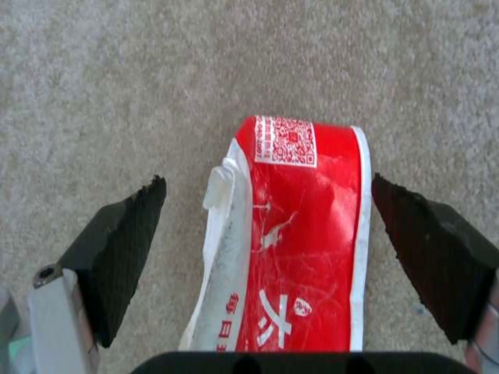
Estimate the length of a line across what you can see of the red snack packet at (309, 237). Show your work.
Physical size ≈ 9.7 cm
Opposite edges: (206, 231), (367, 241)
Size in pixels = √((367 − 206)² + (241 − 231)²) = 161 px
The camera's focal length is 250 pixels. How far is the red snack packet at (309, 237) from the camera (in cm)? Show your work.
Depth = focal length × physical size ÷ size in pixels = 250 × 9.7 ÷ 161 = 15.1 cm
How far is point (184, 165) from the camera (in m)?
0.186
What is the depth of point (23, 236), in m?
0.201
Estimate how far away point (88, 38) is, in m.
0.217
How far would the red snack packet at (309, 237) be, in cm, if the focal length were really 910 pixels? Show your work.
Depth = focal length × physical size ÷ size in pixels = 910 × 9.7 ÷ 161 = 54.8 cm
